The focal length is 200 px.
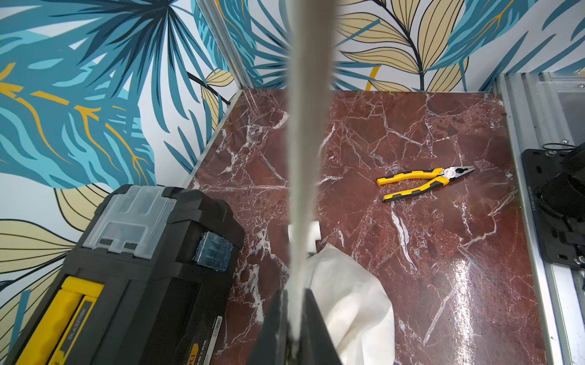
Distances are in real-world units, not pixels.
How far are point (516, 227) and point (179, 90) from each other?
0.768m

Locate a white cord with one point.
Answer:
[303,158]

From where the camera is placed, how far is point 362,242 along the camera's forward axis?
389 mm

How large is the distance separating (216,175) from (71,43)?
0.336 metres

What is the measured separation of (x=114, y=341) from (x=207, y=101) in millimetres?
575

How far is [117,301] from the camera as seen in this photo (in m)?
0.246

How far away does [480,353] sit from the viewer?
0.285m

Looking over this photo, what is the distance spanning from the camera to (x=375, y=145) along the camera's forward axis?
0.486 metres

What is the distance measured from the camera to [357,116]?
0.540 m

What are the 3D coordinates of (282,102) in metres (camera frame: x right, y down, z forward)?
(-0.029, -0.232, 0.636)

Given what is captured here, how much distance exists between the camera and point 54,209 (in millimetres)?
354

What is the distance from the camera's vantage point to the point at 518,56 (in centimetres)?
46.3

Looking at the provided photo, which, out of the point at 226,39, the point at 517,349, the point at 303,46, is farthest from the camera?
the point at 226,39

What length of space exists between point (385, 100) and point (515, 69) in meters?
0.291

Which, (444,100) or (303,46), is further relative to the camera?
(444,100)

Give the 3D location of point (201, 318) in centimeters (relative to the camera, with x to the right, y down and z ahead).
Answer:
(-13.8, 19.5, 31.1)

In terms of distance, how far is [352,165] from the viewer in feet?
1.556

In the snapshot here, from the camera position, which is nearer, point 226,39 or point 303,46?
point 303,46
